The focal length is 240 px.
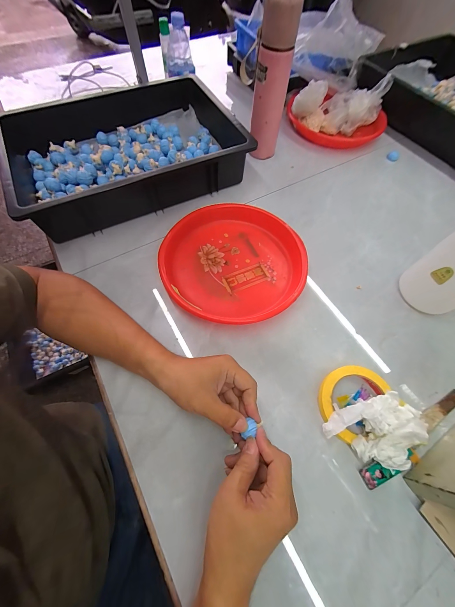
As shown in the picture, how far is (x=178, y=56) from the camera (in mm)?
634

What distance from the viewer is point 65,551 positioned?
0.28 metres

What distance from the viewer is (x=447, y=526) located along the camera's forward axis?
272mm

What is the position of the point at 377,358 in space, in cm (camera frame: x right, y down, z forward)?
(23.8, 8.8, 37.8)

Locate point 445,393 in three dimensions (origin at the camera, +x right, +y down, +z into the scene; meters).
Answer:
(0.326, 0.135, 0.355)

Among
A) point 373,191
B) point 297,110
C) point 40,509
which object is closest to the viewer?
point 40,509

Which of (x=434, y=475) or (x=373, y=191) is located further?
(x=373, y=191)

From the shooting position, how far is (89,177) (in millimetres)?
470

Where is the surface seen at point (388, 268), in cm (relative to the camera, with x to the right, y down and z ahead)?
(30.6, -6.6, 45.1)

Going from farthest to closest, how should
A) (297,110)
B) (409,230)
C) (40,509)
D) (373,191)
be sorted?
(297,110) → (373,191) → (409,230) → (40,509)

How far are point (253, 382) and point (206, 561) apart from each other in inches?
6.69

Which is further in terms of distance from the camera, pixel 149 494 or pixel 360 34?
pixel 360 34

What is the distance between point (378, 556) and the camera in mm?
273

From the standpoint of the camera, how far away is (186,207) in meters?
0.52

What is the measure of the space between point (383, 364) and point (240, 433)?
0.25m

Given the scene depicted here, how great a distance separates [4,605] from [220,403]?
0.815ft

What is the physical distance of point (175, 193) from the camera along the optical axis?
19.08 inches

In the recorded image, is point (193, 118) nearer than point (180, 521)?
No

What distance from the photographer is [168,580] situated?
26.7 centimetres

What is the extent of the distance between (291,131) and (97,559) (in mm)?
947

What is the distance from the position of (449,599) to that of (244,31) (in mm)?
1177

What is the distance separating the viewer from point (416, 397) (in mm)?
351

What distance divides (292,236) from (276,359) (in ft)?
0.75
